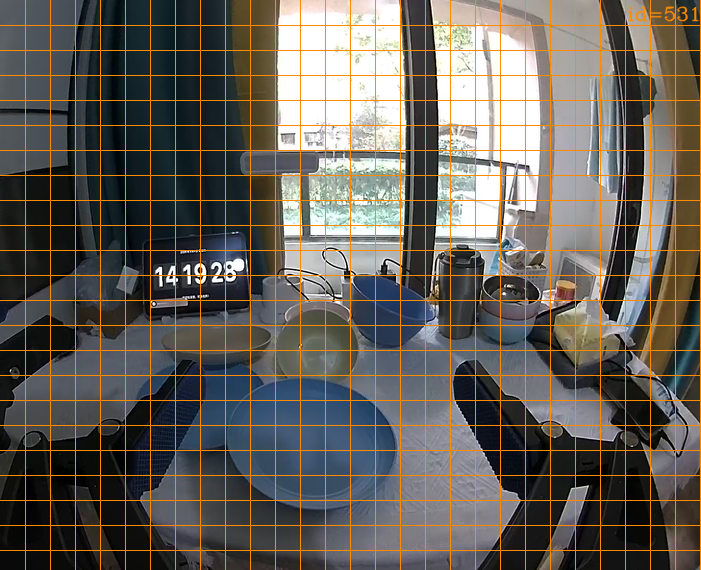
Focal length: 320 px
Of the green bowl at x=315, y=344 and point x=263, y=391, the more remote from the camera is the green bowl at x=315, y=344.
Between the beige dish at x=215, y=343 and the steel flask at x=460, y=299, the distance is 46.7 centimeters.
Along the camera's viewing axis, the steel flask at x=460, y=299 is 56.2 centimeters out.
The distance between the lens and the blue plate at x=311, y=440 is 34.5 centimeters.
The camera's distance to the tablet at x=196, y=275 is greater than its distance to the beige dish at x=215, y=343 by 8.8 centimeters.
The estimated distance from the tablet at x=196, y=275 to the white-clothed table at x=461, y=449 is 61.3 centimeters.
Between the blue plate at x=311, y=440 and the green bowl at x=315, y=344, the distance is 18.3 centimeters.
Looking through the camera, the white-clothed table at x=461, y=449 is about 34.3 centimeters away.
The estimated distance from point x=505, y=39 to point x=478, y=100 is 67.1 centimeters.
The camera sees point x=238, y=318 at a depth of 65.5 centimeters.
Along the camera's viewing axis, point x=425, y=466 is 32.5 centimeters out.
